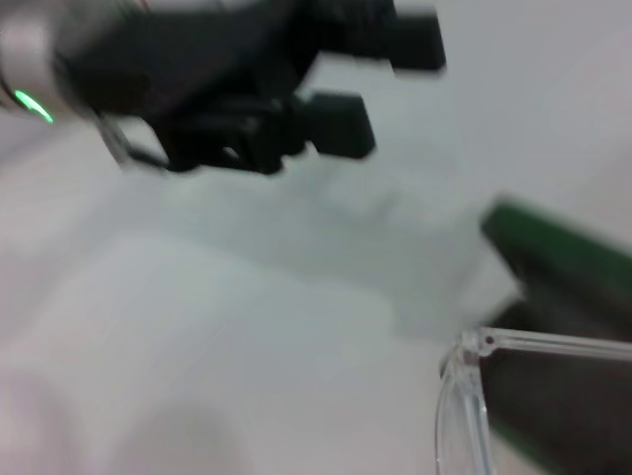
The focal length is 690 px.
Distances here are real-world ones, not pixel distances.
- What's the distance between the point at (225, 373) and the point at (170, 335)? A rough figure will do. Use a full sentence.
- The distance separating the point at (225, 373) and the point at (170, 335) is roughly 51 millimeters.
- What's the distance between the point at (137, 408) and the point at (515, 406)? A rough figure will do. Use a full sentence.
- The distance separating the point at (137, 408) and the point at (515, 406) is roughly 198 millimeters.
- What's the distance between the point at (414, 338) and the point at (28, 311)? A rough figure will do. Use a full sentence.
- The distance separating the point at (414, 338) and the point at (28, 311) is roughly 274 millimeters.
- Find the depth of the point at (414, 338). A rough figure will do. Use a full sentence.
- The distance from the camera to the point at (414, 338) is 350 millimeters.
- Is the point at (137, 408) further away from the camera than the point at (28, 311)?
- no
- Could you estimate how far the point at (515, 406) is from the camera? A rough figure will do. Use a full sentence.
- Measured from the camera, the point at (515, 406) is 303 millimeters away.
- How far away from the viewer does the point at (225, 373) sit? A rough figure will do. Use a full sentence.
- The distance between the lens and the point at (225, 373) is 374 millimeters.
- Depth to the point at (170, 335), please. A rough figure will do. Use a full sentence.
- Along the camera's viewing axis, the point at (170, 335) is 406 millimeters out.
